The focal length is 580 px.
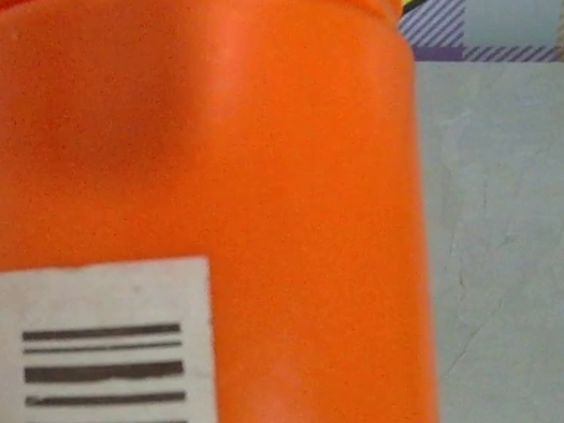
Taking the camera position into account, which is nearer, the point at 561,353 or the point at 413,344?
the point at 413,344

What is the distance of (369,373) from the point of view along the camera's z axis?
0.185 feet

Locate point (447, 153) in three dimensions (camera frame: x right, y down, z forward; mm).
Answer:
(132, -47, 494)

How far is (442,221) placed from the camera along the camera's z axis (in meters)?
0.43

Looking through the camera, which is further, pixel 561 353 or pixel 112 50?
pixel 561 353

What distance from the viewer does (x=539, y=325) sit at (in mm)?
347

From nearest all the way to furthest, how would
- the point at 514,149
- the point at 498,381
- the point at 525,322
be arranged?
the point at 498,381, the point at 525,322, the point at 514,149

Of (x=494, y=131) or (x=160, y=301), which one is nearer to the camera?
(x=160, y=301)

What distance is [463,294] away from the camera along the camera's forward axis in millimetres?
372

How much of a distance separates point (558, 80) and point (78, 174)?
1.909ft

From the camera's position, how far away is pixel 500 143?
49.3 centimetres

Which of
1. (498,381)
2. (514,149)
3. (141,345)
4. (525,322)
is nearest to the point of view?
(141,345)

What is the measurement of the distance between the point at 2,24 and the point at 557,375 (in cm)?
33.3

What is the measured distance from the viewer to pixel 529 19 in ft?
2.07

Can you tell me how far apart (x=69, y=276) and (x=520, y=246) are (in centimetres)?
39.0

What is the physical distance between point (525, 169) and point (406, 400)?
1.441ft

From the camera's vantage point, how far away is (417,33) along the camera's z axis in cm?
68.3

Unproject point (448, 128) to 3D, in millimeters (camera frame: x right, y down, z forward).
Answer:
(141, -71, 522)

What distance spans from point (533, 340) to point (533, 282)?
0.05 metres

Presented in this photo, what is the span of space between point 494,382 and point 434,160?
8.44 inches

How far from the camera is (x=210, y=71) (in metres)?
0.05

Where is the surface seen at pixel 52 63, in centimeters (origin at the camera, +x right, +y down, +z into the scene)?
(-2.1, -1.3, 5.0)

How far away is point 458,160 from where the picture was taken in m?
0.48
